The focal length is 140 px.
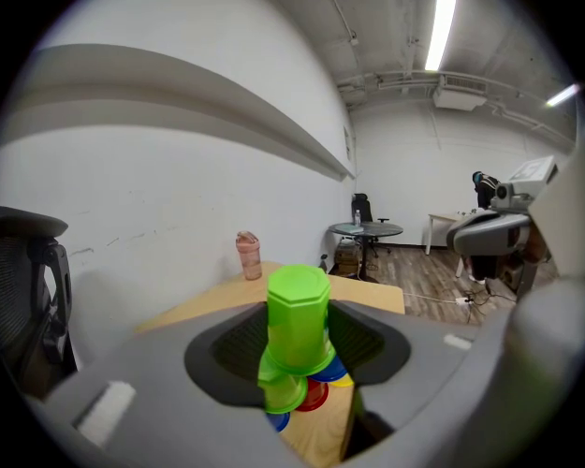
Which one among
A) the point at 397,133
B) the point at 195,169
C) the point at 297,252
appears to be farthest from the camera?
the point at 397,133

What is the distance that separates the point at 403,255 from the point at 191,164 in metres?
3.01

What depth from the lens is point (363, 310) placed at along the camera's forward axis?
0.08 metres

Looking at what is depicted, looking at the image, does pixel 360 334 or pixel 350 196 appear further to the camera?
pixel 350 196

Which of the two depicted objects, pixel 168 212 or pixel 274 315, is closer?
pixel 274 315

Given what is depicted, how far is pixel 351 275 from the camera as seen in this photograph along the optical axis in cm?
175.2

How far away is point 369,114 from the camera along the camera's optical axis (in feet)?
7.42

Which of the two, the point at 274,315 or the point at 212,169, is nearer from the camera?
the point at 274,315

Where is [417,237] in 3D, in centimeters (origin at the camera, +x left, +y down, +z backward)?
(-252.0, 6.3, -228.5)

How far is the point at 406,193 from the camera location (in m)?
2.26

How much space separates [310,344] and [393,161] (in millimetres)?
3324

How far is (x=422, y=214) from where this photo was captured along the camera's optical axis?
2164mm

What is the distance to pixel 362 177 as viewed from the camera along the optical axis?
2673 mm

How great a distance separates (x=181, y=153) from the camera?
37.1cm

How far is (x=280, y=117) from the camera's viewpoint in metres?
0.60

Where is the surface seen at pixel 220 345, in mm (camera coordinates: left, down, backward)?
(35, 55, -54)

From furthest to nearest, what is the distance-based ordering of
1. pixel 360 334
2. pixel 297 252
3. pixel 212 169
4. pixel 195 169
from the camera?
pixel 297 252 → pixel 212 169 → pixel 195 169 → pixel 360 334

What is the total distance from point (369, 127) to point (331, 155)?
2.18m

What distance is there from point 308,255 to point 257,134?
98.8cm

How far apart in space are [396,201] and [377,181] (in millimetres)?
562

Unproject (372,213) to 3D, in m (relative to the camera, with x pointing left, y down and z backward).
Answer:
(-1.688, -0.425, -2.710)

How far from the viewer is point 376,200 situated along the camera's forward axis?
2620mm

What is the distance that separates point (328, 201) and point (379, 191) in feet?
5.59
